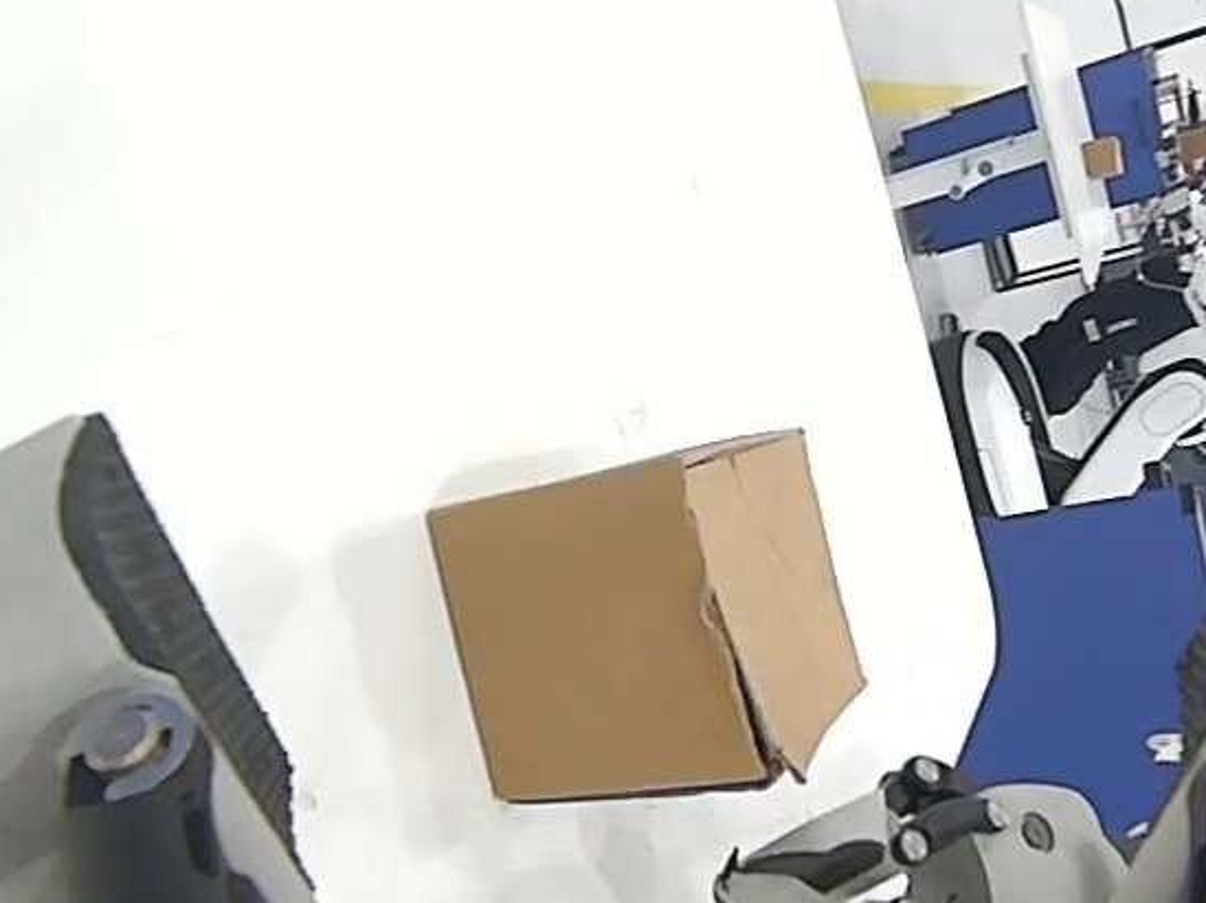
Looking at the picture, what's the actual width of the cardboard seen at (655, 616)?
=> 0.105m
